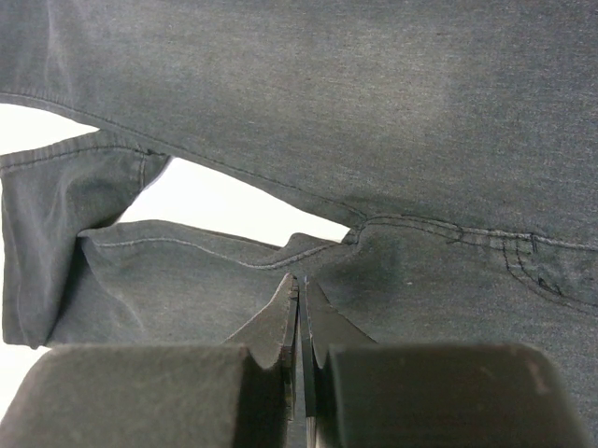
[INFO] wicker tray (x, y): Not visible.
[INFO] trousers in view: Yes.
[INFO] the spot at pixel (x=209, y=143) distance to camera (millimeters): 274
[INFO] the spot at pixel (x=107, y=90) range from camera (millimeters): 318
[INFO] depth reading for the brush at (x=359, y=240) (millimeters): Brush not found.
